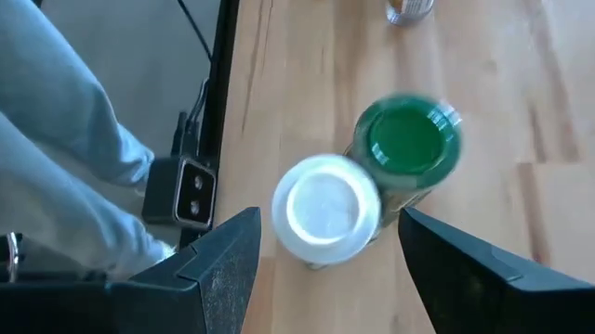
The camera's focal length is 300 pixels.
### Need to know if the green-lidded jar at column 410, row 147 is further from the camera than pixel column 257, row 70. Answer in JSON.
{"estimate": false}

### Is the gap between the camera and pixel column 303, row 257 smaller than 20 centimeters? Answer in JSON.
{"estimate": true}

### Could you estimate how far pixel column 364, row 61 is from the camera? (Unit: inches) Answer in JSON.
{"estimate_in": 10.5}

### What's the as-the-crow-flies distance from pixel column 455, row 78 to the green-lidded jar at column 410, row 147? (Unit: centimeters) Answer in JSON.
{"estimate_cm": 16.0}

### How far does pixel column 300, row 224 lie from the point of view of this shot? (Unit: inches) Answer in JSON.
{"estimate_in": 4.9}

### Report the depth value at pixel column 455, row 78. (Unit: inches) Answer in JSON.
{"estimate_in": 9.8}

